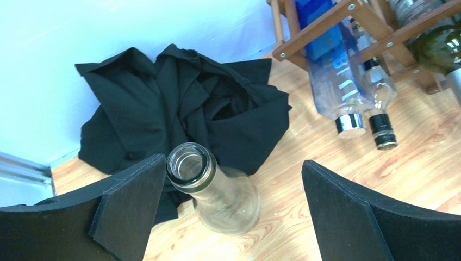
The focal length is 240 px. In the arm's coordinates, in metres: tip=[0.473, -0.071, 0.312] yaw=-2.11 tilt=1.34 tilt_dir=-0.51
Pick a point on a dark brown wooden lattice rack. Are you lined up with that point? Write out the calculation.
Dark brown wooden lattice rack: pixel (320, 28)
Spot straight below the gripper: (252, 204)
Gap right in the image ≈ 0.097 m
Gap up in the image ≈ 0.207 m
Image right, in the arm's axes = (cos(yaw), sin(yaw)) = (cos(-2.11), sin(-2.11)) = (-0.513, -0.858)
Image up, in the arm's axes = (-sin(yaw), cos(yaw)) = (0.858, -0.513)
Move = gap right * image right + gap up * image up = 0.097 * (-0.513, -0.858) + 0.207 * (0.858, -0.513) = (0.128, -0.189) m
Goal = tip + move = (0.473, -0.071) + (0.128, -0.189) = (0.601, -0.260) m
Distance to move = sqrt(0.128^2 + (-0.189)^2) = 0.228 m
Lined up (within 0.02 m)? 0.228 >= 0.02, so no
